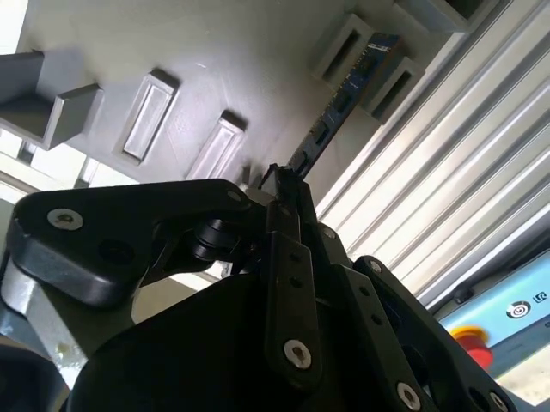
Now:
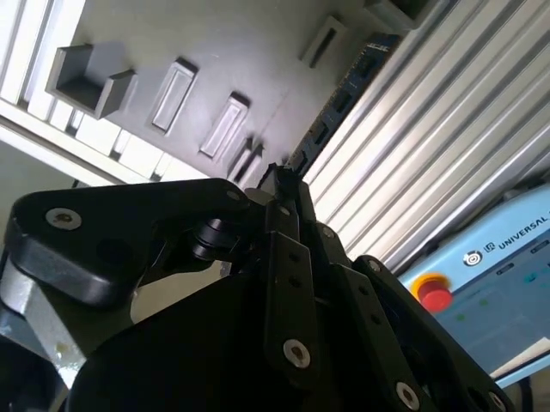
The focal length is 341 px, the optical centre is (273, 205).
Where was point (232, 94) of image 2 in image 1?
[223, 114]
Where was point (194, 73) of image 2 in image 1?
[175, 88]
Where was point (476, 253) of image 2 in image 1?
[523, 304]
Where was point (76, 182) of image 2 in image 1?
hidden
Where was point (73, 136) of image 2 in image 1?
[28, 164]
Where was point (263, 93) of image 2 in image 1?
[262, 112]
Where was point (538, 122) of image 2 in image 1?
out of view
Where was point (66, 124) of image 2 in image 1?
[19, 149]
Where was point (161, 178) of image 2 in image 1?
hidden
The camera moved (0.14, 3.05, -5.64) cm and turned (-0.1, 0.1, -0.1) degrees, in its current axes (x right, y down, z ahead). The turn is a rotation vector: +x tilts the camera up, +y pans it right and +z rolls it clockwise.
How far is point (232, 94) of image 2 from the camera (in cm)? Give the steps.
In image 1: (223, 114)
Lens distortion: small
With the camera's turn undone = (223, 114) rotated by (0.1, -0.1, 0.1) degrees = (223, 113)
Disparity in y = 113 - 94 = 19 px
Pixels from centre = 113 - 205 = -92 px
Depth = (focal length * move down - pixels from centre * move ahead) / disparity = (341 * 3.05 - (-92) * (-5.64)) / 19 = (1040.05 - 518.88) / 19 = 521.17 / 19 = 27.4 cm
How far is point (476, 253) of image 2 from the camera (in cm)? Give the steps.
In image 1: (523, 304)
Lens distortion: small
With the camera's turn undone = (523, 304) rotated by (0.1, -0.1, 0.1) degrees = (522, 304)
Disparity in y = 304 - 253 = 51 px
Pixels from centre = 304 - 205 = 99 px
Depth = (focal length * move down - pixels from centre * move ahead) / disparity = (341 * 3.05 - 99 * (-5.64)) / 51 = (1040.05 - (-558.36)) / 51 = 1598.41 / 51 = 31.3 cm
